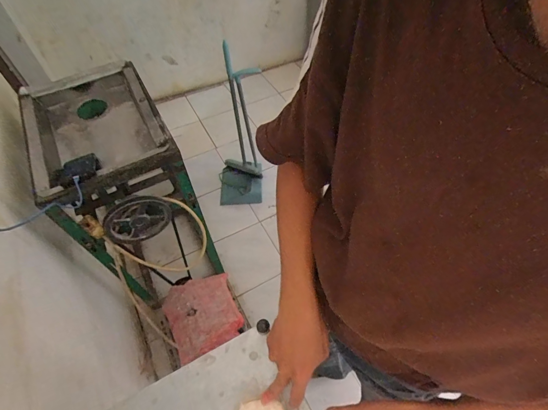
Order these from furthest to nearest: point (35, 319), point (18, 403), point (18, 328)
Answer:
point (35, 319), point (18, 328), point (18, 403)

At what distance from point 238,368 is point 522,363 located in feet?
1.40

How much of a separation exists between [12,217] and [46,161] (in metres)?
0.15

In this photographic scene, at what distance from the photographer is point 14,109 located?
95.6cm

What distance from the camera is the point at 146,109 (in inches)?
33.93

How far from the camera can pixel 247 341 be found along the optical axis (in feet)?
1.87

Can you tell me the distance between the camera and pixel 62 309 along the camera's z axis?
76.6 centimetres

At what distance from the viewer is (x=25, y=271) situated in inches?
26.63

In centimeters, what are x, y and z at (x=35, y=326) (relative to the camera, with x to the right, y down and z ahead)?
(-49.7, 25.5, 65.6)

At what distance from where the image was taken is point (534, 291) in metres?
0.25

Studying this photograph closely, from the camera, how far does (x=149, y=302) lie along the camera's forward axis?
124.6 cm

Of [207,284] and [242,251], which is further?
[242,251]

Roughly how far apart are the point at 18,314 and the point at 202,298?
1.970ft

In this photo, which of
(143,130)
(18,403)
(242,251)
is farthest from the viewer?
(242,251)

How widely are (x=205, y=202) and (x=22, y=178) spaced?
91.6 centimetres

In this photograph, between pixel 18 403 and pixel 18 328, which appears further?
pixel 18 328

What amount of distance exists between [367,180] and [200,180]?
1479 mm

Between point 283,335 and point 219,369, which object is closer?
point 283,335

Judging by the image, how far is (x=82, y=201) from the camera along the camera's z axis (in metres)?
0.74

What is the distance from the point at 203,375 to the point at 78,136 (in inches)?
27.63

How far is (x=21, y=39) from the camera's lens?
140.4cm

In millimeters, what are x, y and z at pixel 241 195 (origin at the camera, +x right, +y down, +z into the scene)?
(-170, -49, 1647)

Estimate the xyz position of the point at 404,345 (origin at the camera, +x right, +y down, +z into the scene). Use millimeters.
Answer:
(133, 143, 320)
